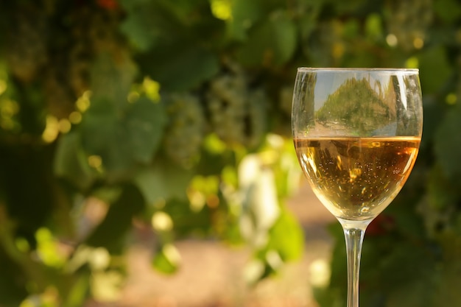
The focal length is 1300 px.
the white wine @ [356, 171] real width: 58 millimetres
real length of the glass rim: 66 millimetres
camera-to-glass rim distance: 702 millimetres
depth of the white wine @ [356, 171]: 712 millimetres
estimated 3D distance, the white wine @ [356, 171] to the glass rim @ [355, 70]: 56 millimetres
